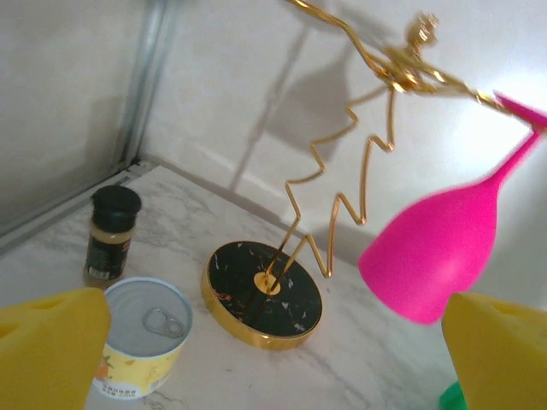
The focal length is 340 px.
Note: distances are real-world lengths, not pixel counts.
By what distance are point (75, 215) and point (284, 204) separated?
0.311 m

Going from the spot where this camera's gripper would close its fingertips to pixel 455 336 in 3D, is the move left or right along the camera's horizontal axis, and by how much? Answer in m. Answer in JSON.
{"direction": "right", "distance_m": 0.048}

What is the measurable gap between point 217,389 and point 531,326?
29.1 centimetres

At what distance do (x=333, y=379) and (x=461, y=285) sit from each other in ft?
0.612

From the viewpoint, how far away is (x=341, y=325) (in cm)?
43.6

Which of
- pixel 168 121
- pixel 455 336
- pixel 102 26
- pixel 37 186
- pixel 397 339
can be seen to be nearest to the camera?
pixel 455 336

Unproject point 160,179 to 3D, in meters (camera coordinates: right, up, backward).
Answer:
(-0.179, 0.038, -0.532)

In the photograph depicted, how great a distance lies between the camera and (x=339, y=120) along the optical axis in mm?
492

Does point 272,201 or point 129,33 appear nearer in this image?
point 129,33

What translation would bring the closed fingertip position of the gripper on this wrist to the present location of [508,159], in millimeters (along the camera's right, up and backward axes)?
(165, 61, -138)

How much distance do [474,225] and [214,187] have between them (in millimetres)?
428

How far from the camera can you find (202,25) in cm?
47.7

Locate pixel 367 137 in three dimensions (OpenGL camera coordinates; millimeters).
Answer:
(141, 97, -495)

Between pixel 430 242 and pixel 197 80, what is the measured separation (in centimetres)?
41.6

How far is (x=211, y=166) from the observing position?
57.4cm

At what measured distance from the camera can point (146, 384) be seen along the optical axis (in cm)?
26.0

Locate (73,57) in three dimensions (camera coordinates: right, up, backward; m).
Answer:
(-0.221, 0.163, -0.369)

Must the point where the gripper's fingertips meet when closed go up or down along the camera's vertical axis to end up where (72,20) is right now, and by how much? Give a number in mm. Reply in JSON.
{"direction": "up", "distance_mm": 218}

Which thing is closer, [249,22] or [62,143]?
[62,143]

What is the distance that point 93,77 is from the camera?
41.5cm

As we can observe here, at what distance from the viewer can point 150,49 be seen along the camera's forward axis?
48.0 centimetres

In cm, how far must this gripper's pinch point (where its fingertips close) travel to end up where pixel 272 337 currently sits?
27.9

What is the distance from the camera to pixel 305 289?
1.417ft

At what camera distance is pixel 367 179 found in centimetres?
52.1

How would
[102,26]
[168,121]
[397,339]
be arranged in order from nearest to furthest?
[102,26], [397,339], [168,121]

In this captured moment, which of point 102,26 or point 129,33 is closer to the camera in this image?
point 102,26

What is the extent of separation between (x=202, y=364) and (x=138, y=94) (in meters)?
0.406
